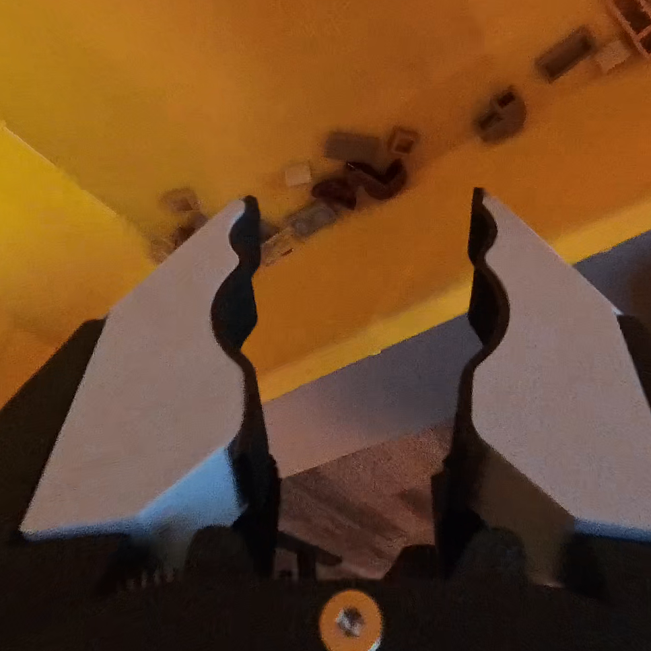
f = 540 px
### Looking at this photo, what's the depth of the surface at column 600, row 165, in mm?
Approx. 139 mm.

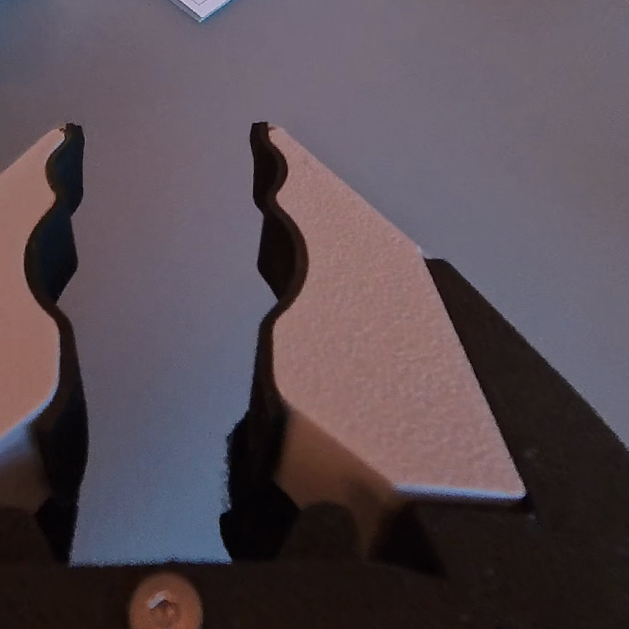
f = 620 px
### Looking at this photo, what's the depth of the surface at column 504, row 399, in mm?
Approx. 82 mm.

